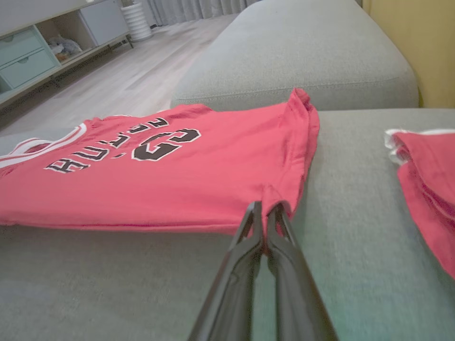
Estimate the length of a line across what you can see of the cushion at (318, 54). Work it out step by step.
Real size: about 49.2 cm
Edges: (201, 55), (400, 54)
Size in the image = sqrt((400 - 201)^2 + (55 - 54)^2) = 199 px
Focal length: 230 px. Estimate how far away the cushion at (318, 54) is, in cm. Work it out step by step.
Distance = focal length * real size / size in the image = 230 * 49.2 / 199 = 56.9 cm
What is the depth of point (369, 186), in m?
0.20
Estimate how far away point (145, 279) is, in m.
0.17
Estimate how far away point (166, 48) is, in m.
2.25
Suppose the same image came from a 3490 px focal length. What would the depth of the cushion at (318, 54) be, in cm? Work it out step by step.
Distance = focal length * real size / size in the image = 3490 * 49.2 / 199 = 862.9 cm
